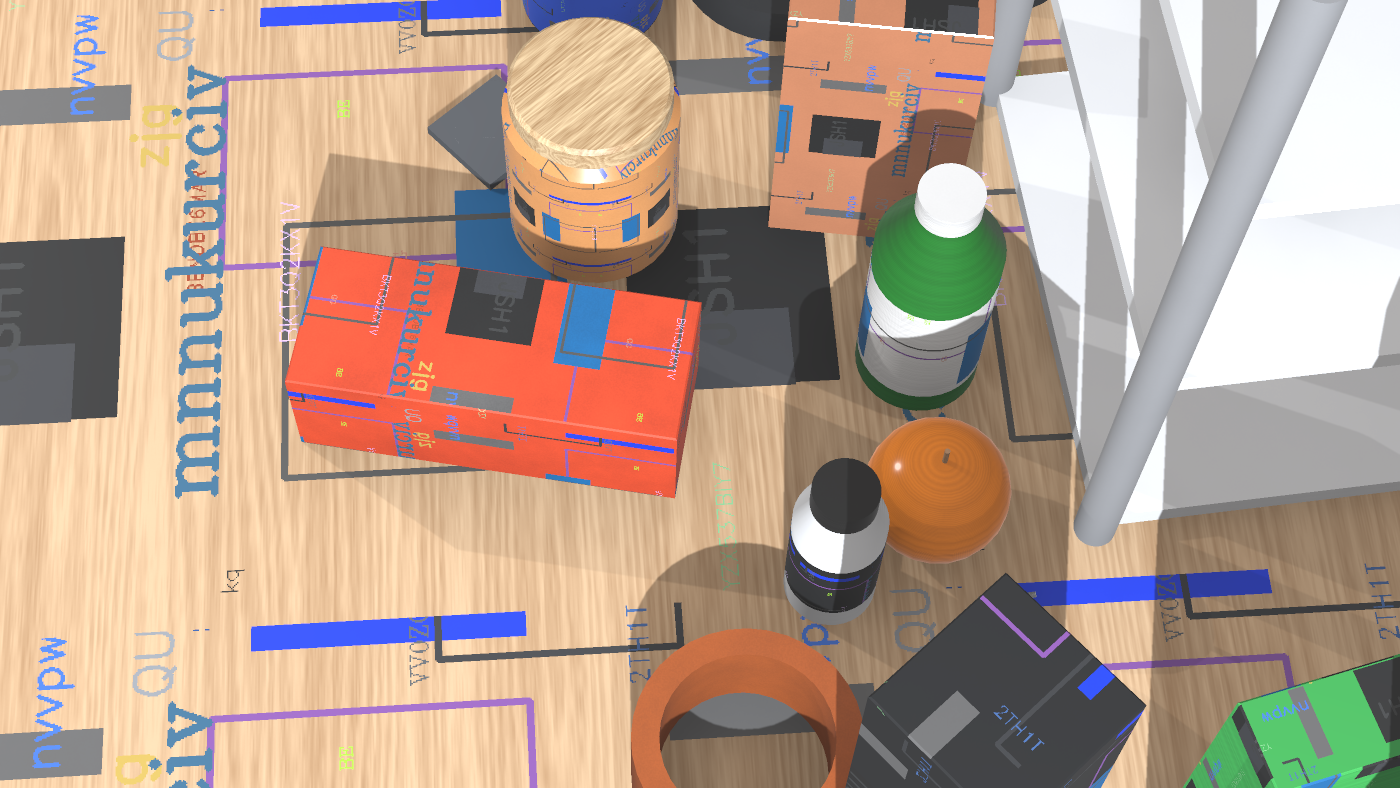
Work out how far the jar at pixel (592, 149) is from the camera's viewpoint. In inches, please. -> 42.8 inches
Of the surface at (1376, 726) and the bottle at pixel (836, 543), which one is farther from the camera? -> the bottle at pixel (836, 543)
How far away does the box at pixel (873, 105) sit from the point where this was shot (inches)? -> 43.4 inches
